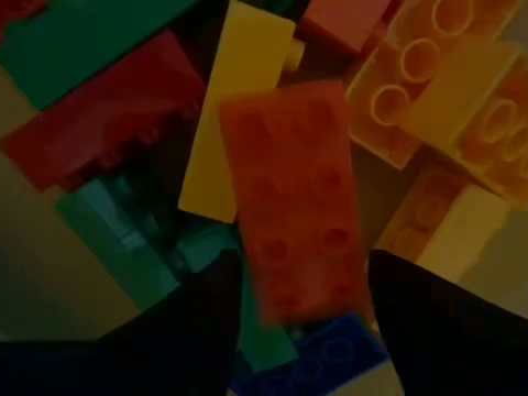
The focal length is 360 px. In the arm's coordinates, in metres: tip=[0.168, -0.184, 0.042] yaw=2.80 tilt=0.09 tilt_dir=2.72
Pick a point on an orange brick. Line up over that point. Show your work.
Orange brick: at (293, 209)
Going straight down, the gripper lands at: (308, 263)
Offset right in the image ≈ -0.006 m
Offset up in the image ≈ 0.021 m
Image right, in the arm's axes = (cos(yaw), sin(yaw)) = (cos(2.80), sin(2.80)) = (-0.942, 0.335)
Image up, in the arm's axes = (-sin(yaw), cos(yaw)) = (-0.335, -0.942)
Move = offset right × image right + offset up × image up = -0.006 × (-0.942, 0.335) + 0.021 × (-0.335, -0.942) = (-0.001, -0.022) m
New position = tip + move = (0.168, -0.184) + (-0.001, -0.022) = (0.167, -0.206) m
Length of the move = √((-0.001)² + (-0.022)²) = 0.022 m
Already lined up (within 0.02 m)? 0.022 ≥ 0.02, so no
